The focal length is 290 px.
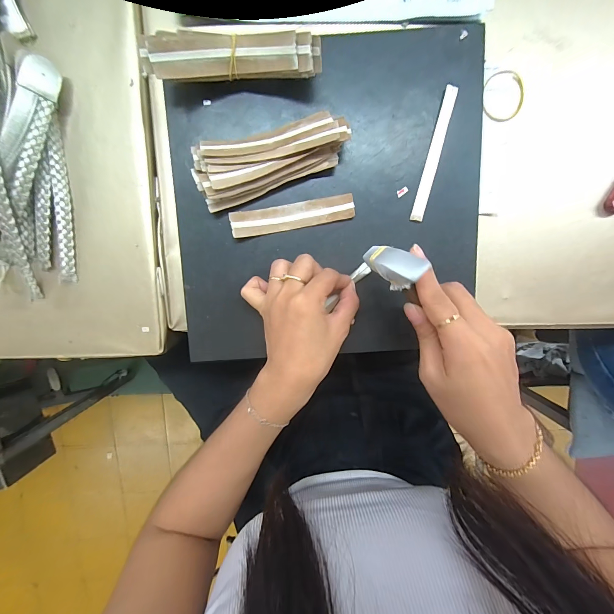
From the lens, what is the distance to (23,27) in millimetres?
279

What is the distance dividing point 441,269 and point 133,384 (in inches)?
46.50

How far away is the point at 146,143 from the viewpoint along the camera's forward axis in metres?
0.304

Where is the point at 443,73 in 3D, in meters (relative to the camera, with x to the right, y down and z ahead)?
(0.128, -0.218, 0.274)

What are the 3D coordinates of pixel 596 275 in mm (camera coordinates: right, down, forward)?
(328, -35, 333)

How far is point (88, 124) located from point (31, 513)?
1.628 m

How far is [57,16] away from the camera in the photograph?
283mm

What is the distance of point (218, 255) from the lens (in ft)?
0.968

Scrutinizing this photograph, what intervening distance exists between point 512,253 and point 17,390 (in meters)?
1.010

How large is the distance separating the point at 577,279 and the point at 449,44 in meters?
0.280

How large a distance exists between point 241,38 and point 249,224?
0.483ft

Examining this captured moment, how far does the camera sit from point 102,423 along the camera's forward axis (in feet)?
3.650

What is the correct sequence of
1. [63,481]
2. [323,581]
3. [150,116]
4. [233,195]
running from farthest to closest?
[63,481]
[150,116]
[233,195]
[323,581]

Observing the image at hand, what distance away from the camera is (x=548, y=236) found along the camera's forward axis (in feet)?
1.052

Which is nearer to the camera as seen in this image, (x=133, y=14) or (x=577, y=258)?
(x=133, y=14)

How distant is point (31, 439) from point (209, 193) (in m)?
0.817

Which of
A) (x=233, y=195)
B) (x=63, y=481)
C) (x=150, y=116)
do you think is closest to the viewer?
(x=233, y=195)

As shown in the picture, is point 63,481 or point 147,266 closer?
point 147,266

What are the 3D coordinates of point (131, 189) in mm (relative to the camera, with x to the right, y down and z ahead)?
(-185, -124, 309)

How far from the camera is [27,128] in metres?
0.269

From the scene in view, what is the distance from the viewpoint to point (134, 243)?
12.41 inches

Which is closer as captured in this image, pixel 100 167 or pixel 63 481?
pixel 100 167

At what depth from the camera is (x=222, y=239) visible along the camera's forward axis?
0.969 feet
